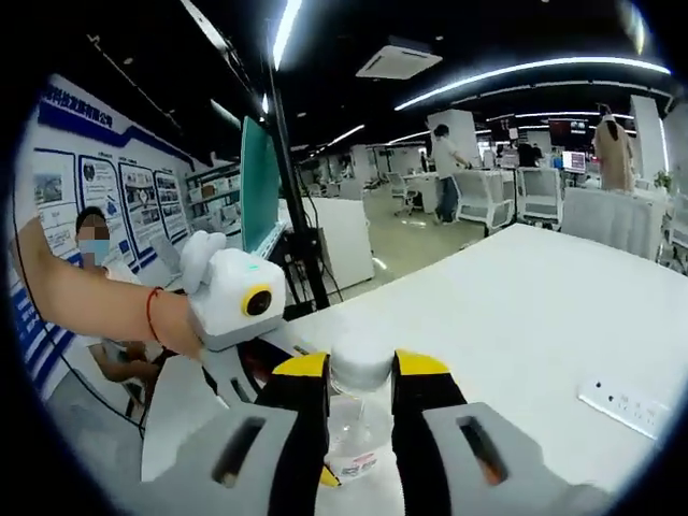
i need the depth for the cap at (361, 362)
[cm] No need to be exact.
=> 10
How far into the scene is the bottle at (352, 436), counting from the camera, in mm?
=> 192
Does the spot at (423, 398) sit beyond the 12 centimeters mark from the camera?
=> Nope
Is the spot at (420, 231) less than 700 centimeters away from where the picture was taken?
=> Yep
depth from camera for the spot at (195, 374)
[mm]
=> 291
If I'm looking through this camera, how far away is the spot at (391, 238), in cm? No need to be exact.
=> 327
